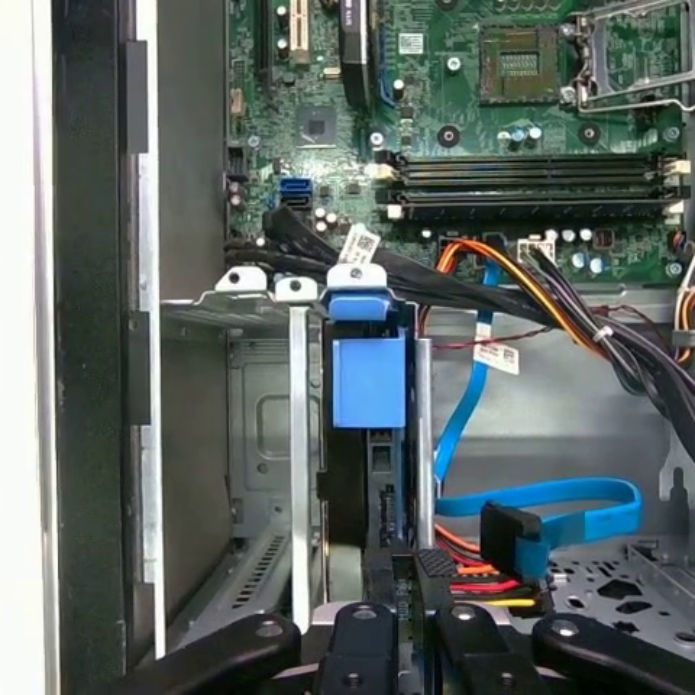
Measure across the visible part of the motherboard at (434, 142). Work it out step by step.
Real size ≈ 24.6 cm
Endpoints: (228, 142), (684, 142)
Apparent size = 684 − 228 = 456 px
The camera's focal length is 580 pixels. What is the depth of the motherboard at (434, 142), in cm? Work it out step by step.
Distance = focal length × real size ÷ apparent size = 580 × 24.6 ÷ 456 = 31.3 cm
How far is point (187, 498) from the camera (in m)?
0.241
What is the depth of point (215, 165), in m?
0.290
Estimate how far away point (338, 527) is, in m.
0.175
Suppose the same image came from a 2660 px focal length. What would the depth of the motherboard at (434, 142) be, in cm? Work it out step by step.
Distance = focal length × real size ÷ apparent size = 2660 × 24.6 ÷ 456 = 143.5 cm
